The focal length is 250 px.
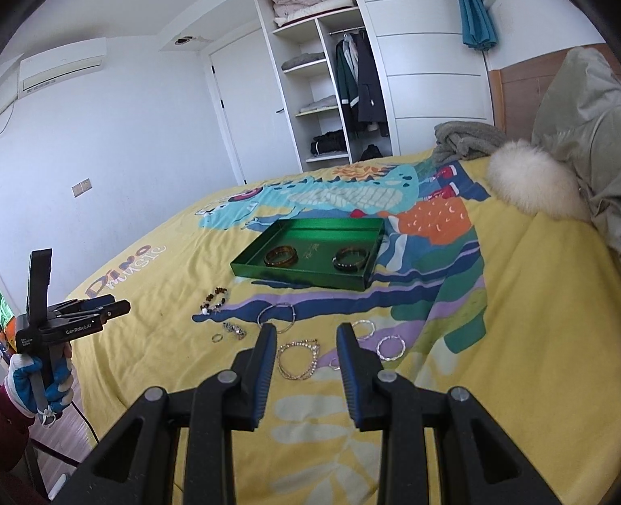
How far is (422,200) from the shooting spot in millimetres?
646

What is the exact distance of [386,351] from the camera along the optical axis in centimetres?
29.6

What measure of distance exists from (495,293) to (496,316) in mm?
37

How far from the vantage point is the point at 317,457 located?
7.63 inches

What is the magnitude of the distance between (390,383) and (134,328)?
0.59 meters

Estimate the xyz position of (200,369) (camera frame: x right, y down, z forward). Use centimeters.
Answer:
(-17.5, 18.5, 33.6)

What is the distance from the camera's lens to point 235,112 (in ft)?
7.70

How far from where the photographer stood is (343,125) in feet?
5.27

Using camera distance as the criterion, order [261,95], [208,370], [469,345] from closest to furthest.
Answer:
[469,345]
[208,370]
[261,95]

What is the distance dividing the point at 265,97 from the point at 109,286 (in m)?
2.26

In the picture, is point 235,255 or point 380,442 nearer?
point 380,442

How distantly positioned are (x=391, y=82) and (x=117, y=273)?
1794 mm

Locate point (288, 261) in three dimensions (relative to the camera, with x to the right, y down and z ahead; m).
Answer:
(-0.047, 0.020, 0.537)

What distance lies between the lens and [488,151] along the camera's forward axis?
0.62 meters

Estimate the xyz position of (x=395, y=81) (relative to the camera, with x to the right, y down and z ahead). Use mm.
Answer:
(542, -1090, 1239)

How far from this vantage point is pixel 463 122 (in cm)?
74.6

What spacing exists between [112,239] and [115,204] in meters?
0.28

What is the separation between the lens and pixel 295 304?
43.0 centimetres

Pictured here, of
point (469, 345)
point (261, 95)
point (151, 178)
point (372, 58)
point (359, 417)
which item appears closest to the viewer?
point (359, 417)

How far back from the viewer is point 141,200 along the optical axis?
173.5 cm

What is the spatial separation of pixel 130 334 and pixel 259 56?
2.61 metres

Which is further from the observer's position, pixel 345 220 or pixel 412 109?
pixel 412 109

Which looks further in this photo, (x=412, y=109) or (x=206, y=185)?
(x=206, y=185)
